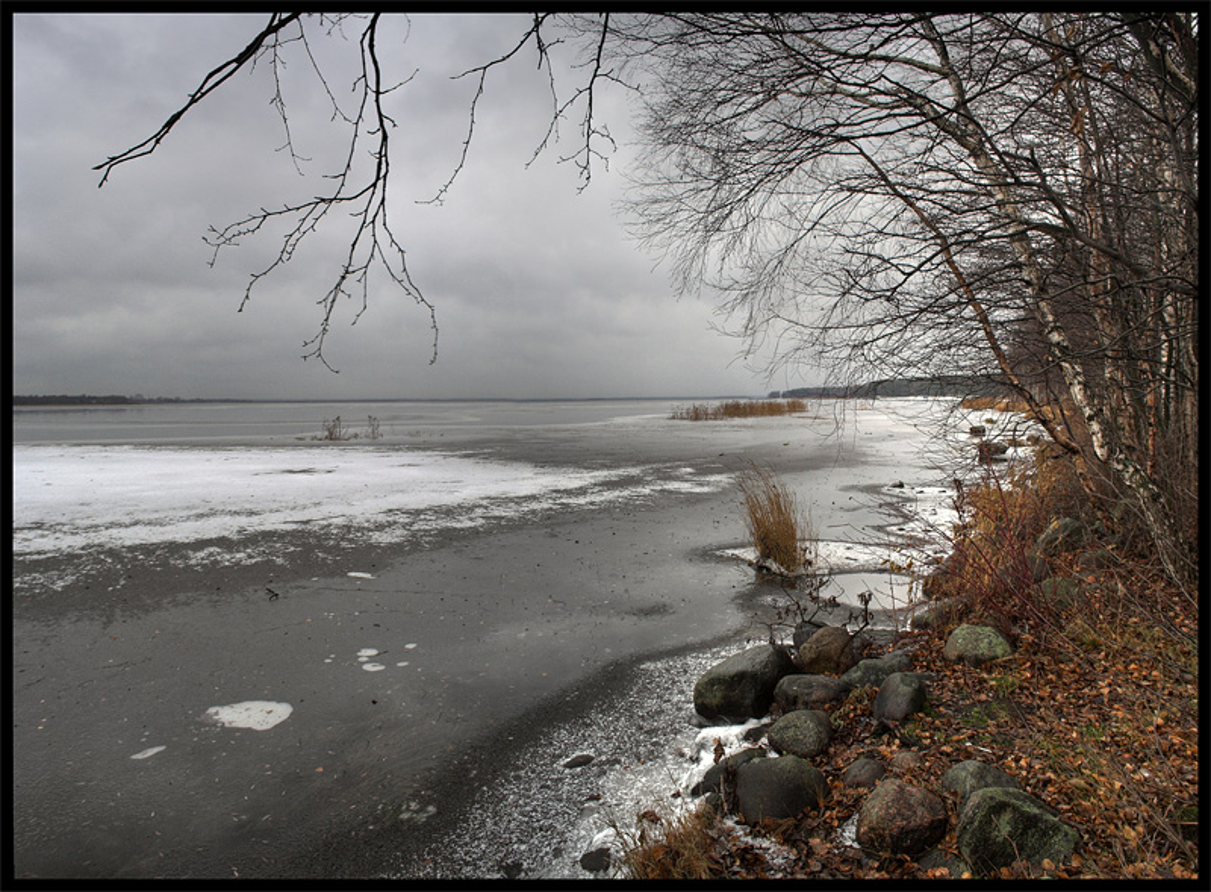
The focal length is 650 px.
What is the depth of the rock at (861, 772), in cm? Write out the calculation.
Opposite edges: (844, 772), (885, 772)
Physical size ≈ 21.7 cm
Size in pixels = 885 - 844 = 41 px
Distance from the camera = focal length · physical size / size in pixels = 650 · 21.7 / 41 = 344.0 cm
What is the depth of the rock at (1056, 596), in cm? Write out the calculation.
Opposite edges: (1038, 590), (1080, 590)
Physical size ≈ 33.0 cm
Size in pixels = 1080 - 1038 = 42 px
Distance from the camera = focal length · physical size / size in pixels = 650 · 33.0 / 42 = 510.7 cm
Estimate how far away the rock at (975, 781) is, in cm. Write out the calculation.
Opposite edges: (941, 779), (1019, 787)
Physical size ≈ 37.4 cm
Size in pixels = √((1019 - 941)² + (787 - 779)²) = 78 px
Distance from the camera = focal length · physical size / size in pixels = 650 · 37.4 / 78 = 311.7 cm
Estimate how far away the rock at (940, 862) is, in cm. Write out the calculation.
Opposite edges: (917, 862), (970, 874)
Physical size ≈ 23.4 cm
Size in pixels = √((970 - 917)² + (874 - 862)²) = 54 px
Distance from the camera = focal length · physical size / size in pixels = 650 · 23.4 / 54 = 281.7 cm
